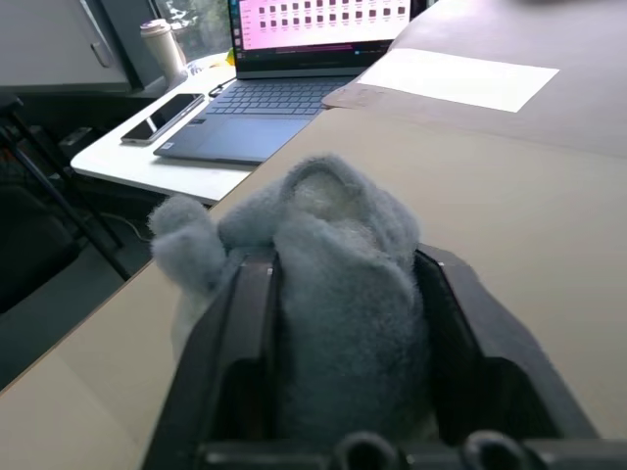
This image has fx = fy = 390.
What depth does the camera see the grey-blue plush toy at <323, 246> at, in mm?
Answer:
77 mm.
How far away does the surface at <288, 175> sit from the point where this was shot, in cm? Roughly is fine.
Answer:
9 cm.
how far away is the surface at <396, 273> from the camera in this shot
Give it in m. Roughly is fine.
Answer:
0.07 m.
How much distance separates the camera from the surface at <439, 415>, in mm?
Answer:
74 mm.
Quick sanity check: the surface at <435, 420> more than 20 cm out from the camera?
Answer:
No.
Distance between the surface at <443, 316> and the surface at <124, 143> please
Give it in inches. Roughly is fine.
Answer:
26 in.
